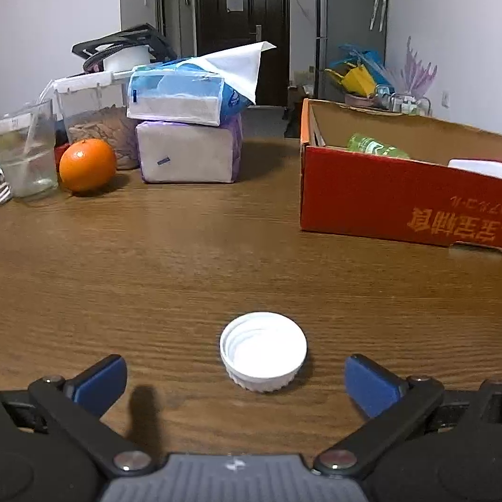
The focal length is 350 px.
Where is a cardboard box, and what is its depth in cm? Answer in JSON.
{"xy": [352, 193], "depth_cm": 24.2}
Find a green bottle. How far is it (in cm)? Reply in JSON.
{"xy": [360, 142], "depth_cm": 39.0}
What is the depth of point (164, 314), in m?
0.201
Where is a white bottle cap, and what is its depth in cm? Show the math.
Location: (263, 347)
Edge pixels: (225, 368), (303, 333)
Apparent span = sqrt((303 - 225)^2 + (368 - 333)^2) = 85 px
True span: about 3.9 cm
Depth = focal length * true span / apparent span = 350 * 3.9 / 85 = 16.1 cm
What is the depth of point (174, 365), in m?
0.172
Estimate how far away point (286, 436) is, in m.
0.139
